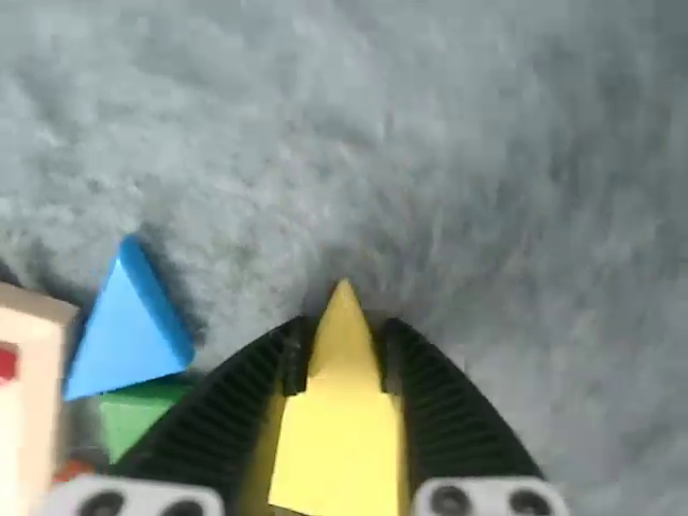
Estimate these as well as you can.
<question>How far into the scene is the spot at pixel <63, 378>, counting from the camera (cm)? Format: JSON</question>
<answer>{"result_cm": 11.9}</answer>
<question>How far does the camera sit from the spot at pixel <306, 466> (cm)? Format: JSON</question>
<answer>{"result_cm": 12.6}</answer>
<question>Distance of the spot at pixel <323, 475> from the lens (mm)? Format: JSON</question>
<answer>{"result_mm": 127}</answer>
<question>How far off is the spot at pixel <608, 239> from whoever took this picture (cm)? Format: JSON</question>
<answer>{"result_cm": 10.8}</answer>
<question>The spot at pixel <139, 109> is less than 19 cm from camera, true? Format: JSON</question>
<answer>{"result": true}</answer>
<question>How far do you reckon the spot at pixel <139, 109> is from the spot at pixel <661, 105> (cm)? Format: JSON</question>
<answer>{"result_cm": 10.3}</answer>
